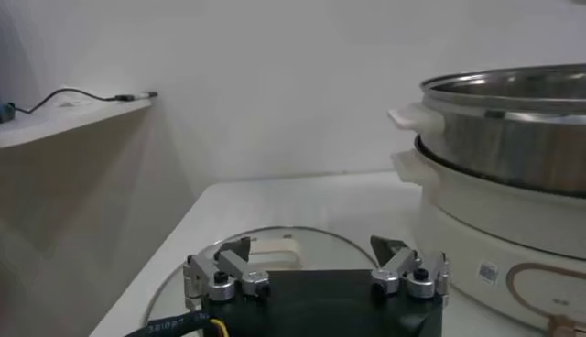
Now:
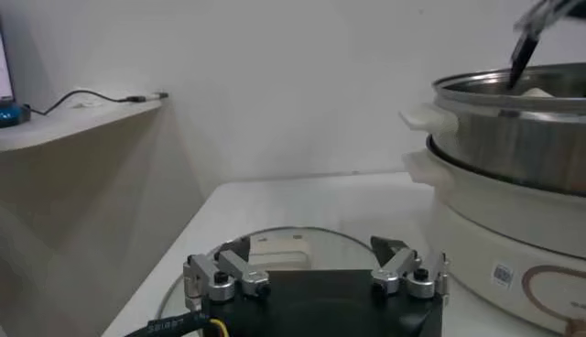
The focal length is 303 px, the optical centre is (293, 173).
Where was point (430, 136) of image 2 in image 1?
[418, 136]
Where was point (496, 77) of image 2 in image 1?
[482, 78]
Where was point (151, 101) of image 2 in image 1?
[140, 100]
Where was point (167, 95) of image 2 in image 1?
[156, 94]
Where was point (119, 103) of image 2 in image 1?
[107, 101]
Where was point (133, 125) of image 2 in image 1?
[121, 125]
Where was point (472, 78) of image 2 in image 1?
[459, 79]
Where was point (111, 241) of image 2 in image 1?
[99, 242]
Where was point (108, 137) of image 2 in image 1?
[96, 137]
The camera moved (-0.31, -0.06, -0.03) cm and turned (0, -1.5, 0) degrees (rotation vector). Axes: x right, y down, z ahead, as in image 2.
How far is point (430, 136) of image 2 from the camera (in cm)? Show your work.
Same point in image 1: (418, 136)
Lens distortion: small
With the camera's turn undone = (418, 136) rotated by (0, 1.5, 0) degrees = (427, 136)
Disparity in x = 427 − 430 = -3 px, too small to triangulate
Estimated depth ≈ 37.0 cm
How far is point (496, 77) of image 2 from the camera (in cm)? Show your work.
Same point in image 1: (482, 78)
Lens distortion: small
With the camera's turn undone = (482, 78) rotated by (0, 1.5, 0) degrees = (493, 76)
Disparity in x = 493 − 496 = -3 px, too small to triangulate
Estimated depth ≈ 41.9 cm
